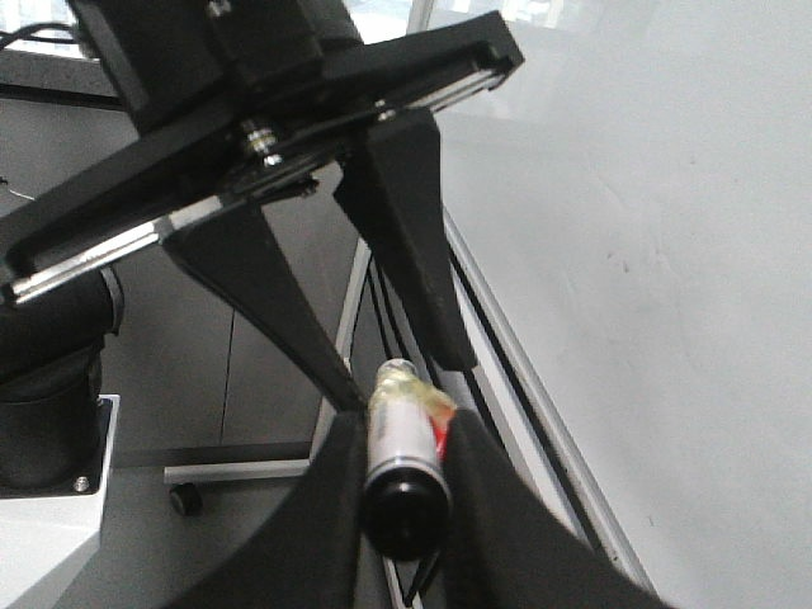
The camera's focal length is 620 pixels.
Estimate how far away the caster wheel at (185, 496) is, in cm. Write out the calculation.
Real size ≈ 6.0 cm
Endpoints: (185, 484), (185, 515)
Size in pixels = 515 - 484 = 31 px
Depth = focal length × real size / size in pixels = 620 × 6.0 / 31 = 120.0 cm
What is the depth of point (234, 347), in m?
1.082
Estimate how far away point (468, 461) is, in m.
0.092
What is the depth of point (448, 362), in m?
0.179
